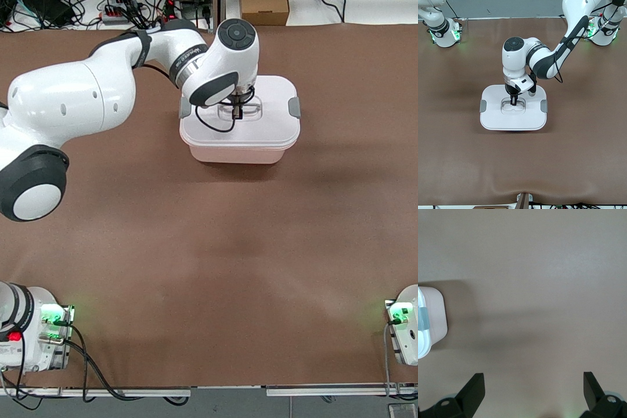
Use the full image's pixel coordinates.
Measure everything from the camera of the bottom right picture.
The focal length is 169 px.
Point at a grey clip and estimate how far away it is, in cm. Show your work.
Pixel: (421, 318)
Endpoints: (418, 306), (423, 330)
Size in the image = √((423 - 418)² + (330 - 306)²) = 25 px
Physical size ≈ 6.8 cm
Depth = focal length × physical size / size in the image = 169 × 6.8 / 25 = 46.0 cm
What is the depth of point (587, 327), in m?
0.613
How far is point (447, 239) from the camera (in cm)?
57.7
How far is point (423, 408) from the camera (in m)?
0.692
